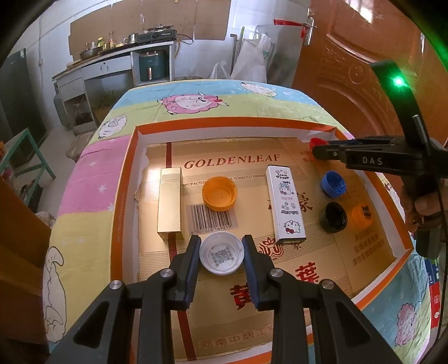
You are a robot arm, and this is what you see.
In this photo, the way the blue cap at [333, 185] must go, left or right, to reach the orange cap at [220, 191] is left.
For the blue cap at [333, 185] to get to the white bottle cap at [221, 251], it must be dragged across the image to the left.
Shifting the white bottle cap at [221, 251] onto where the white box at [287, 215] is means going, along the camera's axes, 5.4 cm to the right, 2.2 cm up and 1.9 cm forward.
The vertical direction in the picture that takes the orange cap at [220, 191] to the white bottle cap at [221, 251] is down.
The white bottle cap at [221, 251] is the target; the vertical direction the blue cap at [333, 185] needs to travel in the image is down.
